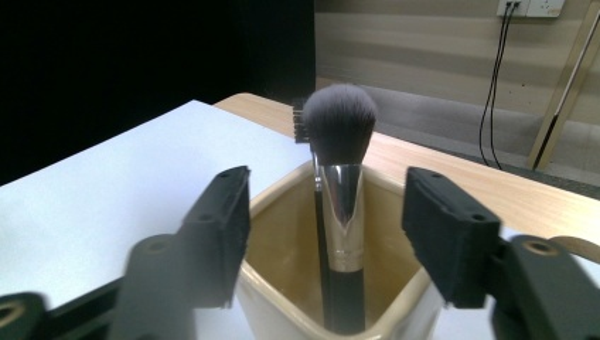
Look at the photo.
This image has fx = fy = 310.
How should the thin brush located at [300, 136] be displaced, using the camera's left/right, up/down and forward/back directions, so that it sits where the silver ferrule located at [340, 176] is? Answer in cm. Count right and down and forward as positive.
Answer: 1.8, 2.0, -1.5
Quick check: is the silver ferrule narrow enough for fingers that open to 3 cm? True or false?
Answer: true
